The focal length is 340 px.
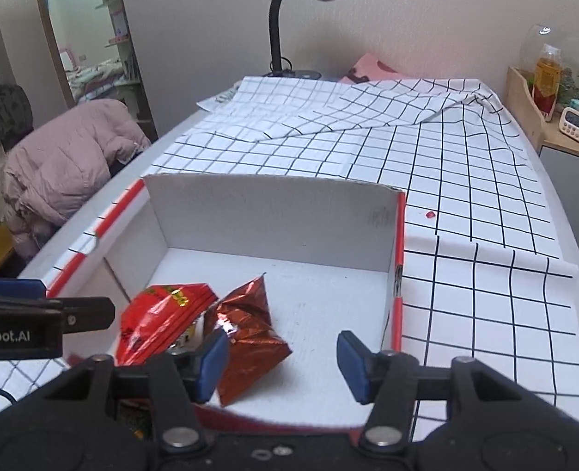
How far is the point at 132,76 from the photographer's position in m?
2.706

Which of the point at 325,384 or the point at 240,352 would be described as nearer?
the point at 240,352

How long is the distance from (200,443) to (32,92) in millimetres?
2254

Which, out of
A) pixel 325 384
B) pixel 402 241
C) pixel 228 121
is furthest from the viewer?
pixel 228 121

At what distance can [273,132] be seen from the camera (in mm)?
636

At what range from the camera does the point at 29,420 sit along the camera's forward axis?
47mm

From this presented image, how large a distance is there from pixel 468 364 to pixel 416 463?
43mm

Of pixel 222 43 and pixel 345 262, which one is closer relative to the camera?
pixel 345 262

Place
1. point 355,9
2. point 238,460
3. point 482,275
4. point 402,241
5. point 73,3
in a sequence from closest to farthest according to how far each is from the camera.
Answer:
point 238,460 < point 402,241 < point 482,275 < point 355,9 < point 73,3

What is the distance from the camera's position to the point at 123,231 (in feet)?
1.076

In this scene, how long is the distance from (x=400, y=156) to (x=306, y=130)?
0.186 metres

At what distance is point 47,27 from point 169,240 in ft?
6.890

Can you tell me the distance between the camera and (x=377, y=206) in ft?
1.024

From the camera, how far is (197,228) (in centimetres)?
38.9

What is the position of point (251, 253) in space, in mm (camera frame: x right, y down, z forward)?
(-43, 20, 394)

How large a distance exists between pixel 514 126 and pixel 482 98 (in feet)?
0.303

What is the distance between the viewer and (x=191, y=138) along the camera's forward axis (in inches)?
25.49

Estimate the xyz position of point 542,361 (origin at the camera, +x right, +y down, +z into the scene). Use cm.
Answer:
(25.1, 11.9, 25.5)

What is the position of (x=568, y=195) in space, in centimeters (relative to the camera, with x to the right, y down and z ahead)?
(61.4, -10.0, 57.0)

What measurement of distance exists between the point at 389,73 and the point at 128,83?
8.989 ft

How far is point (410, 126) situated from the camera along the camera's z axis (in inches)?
25.15

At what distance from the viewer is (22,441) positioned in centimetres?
4.1

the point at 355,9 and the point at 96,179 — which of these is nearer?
the point at 355,9
